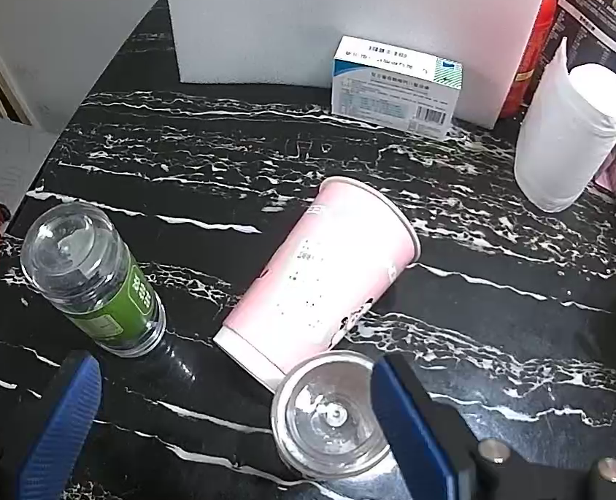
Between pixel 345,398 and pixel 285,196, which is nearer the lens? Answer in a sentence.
Pixel 345,398 is the nearer one.
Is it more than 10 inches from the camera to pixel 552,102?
yes
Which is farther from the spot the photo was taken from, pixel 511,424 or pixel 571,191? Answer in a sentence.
It's pixel 571,191.
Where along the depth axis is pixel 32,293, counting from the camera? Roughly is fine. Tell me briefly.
Estimated at 14 inches.
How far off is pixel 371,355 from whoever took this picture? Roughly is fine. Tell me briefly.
Roughly 13 inches.
